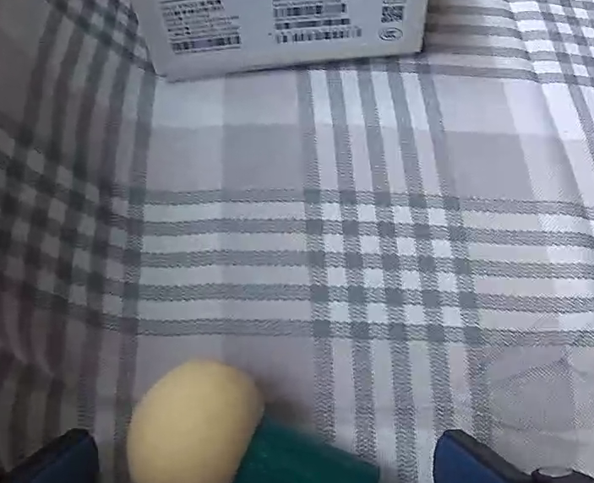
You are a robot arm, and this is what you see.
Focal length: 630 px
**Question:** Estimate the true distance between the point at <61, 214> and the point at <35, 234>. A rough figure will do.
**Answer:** about 11 millimeters

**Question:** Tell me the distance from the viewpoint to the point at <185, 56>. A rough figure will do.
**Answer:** about 201 millimeters

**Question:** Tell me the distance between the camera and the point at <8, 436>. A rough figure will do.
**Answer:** about 132 millimeters

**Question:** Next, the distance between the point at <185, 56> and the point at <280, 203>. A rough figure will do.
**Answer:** about 60 millimeters

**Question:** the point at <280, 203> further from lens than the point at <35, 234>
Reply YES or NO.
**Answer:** YES

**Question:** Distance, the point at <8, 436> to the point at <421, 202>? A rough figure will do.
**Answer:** about 131 millimeters

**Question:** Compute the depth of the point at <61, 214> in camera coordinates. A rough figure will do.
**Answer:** about 168 millimeters

